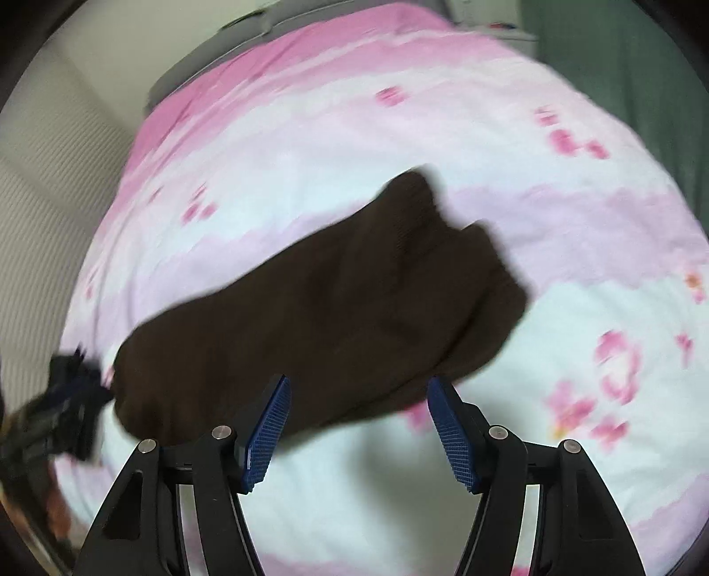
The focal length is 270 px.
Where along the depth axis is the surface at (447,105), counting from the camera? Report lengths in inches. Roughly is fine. I'd say 12 inches.
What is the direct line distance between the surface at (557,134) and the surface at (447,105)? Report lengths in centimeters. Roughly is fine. Just about 17 centimeters.
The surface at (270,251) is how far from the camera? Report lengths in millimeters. I'd estimate 323 millimeters.
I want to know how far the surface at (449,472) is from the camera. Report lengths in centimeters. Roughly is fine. Approximately 20 centimeters.
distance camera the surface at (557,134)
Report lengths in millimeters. Roughly 236 millimeters from the viewpoint.
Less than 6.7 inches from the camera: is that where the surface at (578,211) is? no
